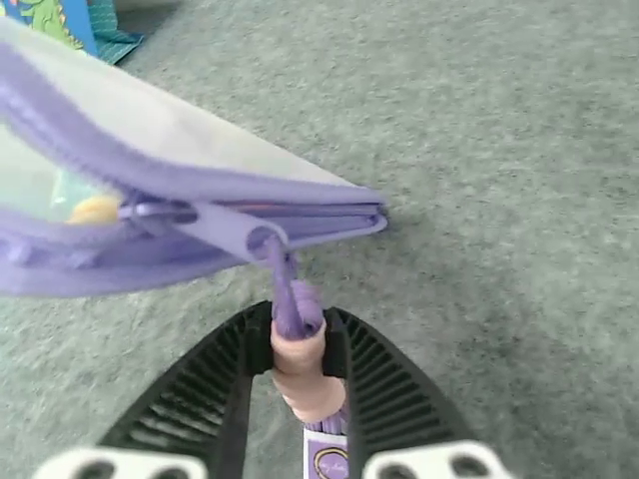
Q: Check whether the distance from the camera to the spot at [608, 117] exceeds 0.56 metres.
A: No.
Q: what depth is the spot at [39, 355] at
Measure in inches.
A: About 10.7 inches.
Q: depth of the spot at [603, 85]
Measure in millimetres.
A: About 260 millimetres.
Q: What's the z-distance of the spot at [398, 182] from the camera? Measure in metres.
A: About 0.265 metres.
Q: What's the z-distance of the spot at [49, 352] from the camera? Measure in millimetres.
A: About 270 millimetres.
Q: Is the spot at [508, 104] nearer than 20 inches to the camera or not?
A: Yes.
